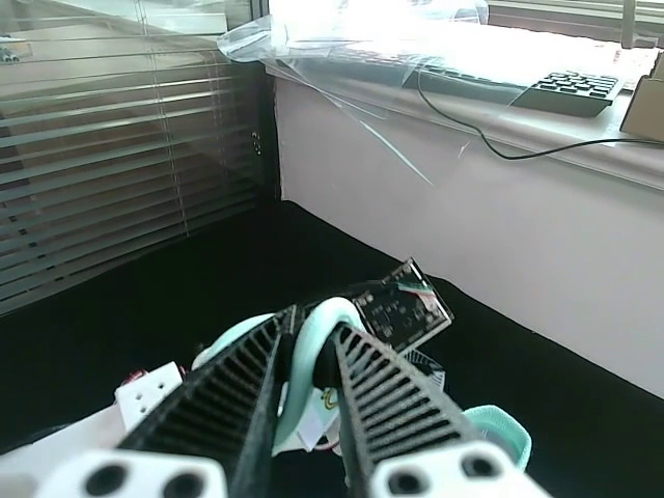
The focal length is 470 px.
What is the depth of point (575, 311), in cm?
55.3
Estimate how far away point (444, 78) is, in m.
0.548
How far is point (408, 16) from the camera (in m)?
0.688
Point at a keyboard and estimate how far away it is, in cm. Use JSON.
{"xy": [565, 91], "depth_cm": 48.4}
